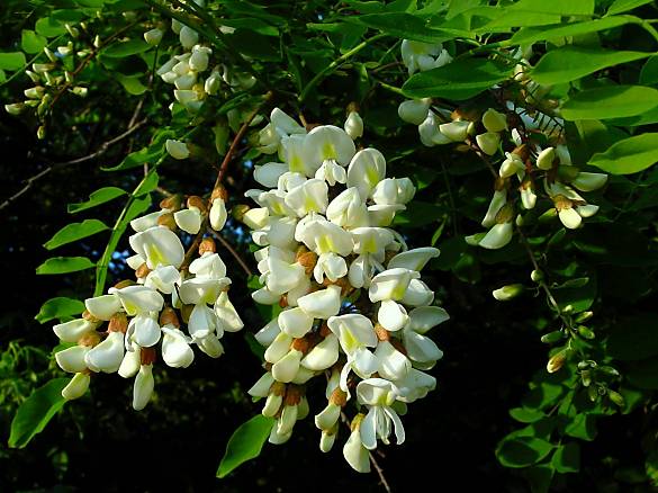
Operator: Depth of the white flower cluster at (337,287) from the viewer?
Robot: 448 millimetres
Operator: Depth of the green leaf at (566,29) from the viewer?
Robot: 413 millimetres
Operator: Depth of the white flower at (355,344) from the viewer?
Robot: 441 millimetres
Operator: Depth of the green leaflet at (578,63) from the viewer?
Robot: 417 millimetres
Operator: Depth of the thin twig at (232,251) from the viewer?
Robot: 541 millimetres
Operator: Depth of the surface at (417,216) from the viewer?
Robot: 584 millimetres
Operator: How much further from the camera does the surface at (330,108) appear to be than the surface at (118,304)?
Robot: 151 millimetres
